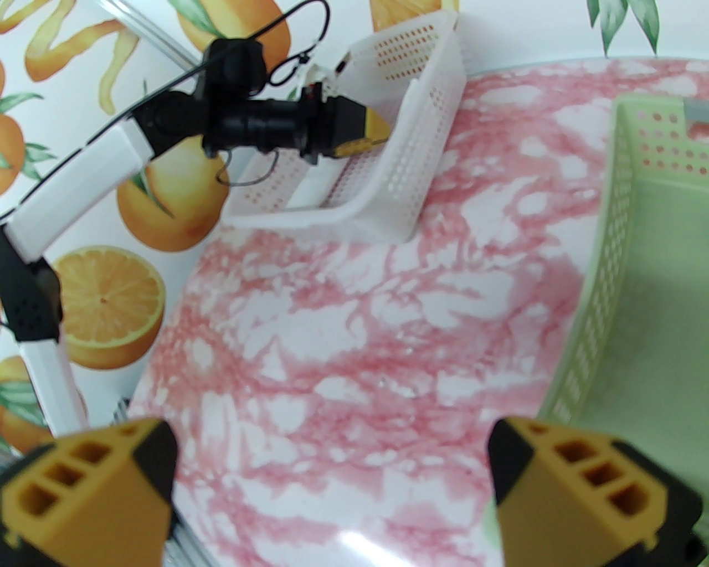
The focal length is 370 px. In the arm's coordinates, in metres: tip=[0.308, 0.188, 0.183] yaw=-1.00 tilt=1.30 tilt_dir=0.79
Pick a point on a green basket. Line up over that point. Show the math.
Green basket: at (631, 379)
Where the gripper would land: (503, 483)
Gap right in the image ≈ 0.105 m
Gap up in the image ≈ 0.035 m
Image right, in the arm's axes = (cos(yaw), sin(yaw)) = (cos(-1.00), sin(-1.00)) = (0.540, -0.841)
Image up, in the arm's axes = (-sin(yaw), cos(yaw)) = (0.841, 0.540)
Move = gap right * image right + gap up * image up = 0.105 * (0.540, -0.841) + 0.035 * (0.841, 0.540) = (0.086, -0.069) m
New position = tip + move = (0.308, 0.188) + (0.086, -0.069) = (0.394, 0.119) m
Length of the move = sqrt(0.086^2 + (-0.069)^2) = 0.110 m
Already lined up (within 0.02 m)? 0.110 >= 0.02, so no
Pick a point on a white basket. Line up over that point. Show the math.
White basket: at (375, 201)
Where the gripper would land: (503, 483)
Gap right in the image ≈ -0.024 m
Gap up in the image ≈ 0.211 m
Image right, in the arm's axes = (cos(yaw), sin(yaw)) = (cos(-1.00), sin(-1.00)) = (0.540, -0.841)
Image up, in the arm's axes = (-sin(yaw), cos(yaw)) = (0.841, 0.540)
Move = gap right * image right + gap up * image up = -0.024 * (0.540, -0.841) + 0.211 * (0.841, 0.540) = (0.164, 0.134) m
New position = tip + move = (0.308, 0.188) + (0.164, 0.134) = (0.472, 0.322) m
Length of the move = sqrt(0.164^2 + 0.134^2) = 0.212 m
Already lined up (within 0.02 m)? 0.212 >= 0.02, so no
